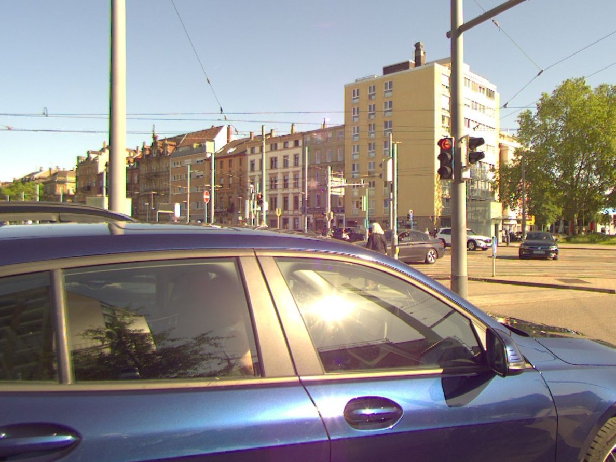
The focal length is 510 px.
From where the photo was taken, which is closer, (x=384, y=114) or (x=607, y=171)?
(x=607, y=171)

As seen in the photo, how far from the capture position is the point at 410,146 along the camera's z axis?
69.3 metres

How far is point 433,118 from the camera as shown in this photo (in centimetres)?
6714

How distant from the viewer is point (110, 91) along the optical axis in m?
8.43

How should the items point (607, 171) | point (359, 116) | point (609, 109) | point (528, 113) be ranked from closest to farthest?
point (609, 109), point (607, 171), point (528, 113), point (359, 116)

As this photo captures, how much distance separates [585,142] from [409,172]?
71.2 ft

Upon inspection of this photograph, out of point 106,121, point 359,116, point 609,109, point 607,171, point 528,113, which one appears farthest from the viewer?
point 359,116

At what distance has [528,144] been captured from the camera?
67667mm

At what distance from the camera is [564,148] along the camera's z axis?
60.3 meters

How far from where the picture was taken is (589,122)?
55451mm

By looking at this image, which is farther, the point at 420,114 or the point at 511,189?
the point at 420,114

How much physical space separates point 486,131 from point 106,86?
7473 centimetres

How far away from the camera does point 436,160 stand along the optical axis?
1012 centimetres

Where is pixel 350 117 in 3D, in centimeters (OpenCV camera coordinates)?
(646, -1651, 7688)

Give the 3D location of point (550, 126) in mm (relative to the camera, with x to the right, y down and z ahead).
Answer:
(31476, -13027, 64879)

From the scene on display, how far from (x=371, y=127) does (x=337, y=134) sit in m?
6.81

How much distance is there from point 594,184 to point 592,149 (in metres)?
13.8

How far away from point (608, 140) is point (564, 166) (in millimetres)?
5312

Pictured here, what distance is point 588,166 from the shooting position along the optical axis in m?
64.5

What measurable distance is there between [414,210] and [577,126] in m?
21.9

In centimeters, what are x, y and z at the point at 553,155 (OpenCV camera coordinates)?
(3010, -882, 6131)

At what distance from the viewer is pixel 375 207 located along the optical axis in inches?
2888

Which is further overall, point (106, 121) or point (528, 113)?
point (528, 113)
